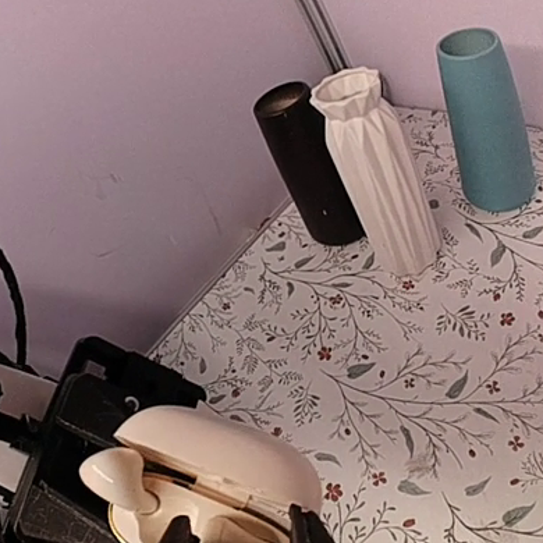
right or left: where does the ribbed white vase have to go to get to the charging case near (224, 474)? Left.
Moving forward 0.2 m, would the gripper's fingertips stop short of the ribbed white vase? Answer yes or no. Yes.
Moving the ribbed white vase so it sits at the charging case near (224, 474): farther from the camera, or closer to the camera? Closer.
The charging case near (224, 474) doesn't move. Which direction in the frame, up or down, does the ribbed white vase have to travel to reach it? Down.
